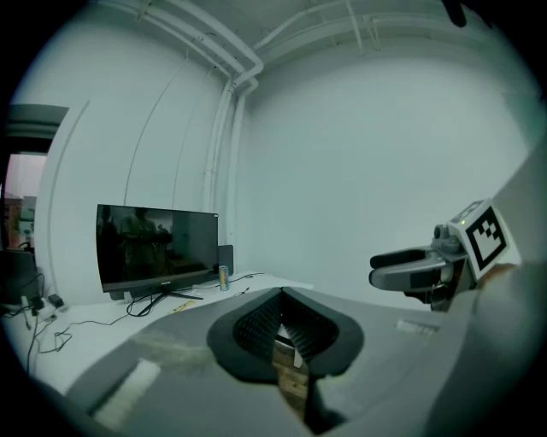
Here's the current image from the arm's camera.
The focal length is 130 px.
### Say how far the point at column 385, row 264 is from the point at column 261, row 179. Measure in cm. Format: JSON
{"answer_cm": 109.2}

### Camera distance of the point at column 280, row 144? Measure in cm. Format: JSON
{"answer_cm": 104.4}

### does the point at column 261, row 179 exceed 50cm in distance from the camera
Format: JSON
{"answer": true}

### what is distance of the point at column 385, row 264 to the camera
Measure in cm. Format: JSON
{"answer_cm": 18.1}

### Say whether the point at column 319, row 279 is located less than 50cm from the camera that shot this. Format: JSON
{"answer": false}

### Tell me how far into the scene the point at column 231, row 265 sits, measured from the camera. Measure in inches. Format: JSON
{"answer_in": 35.9}

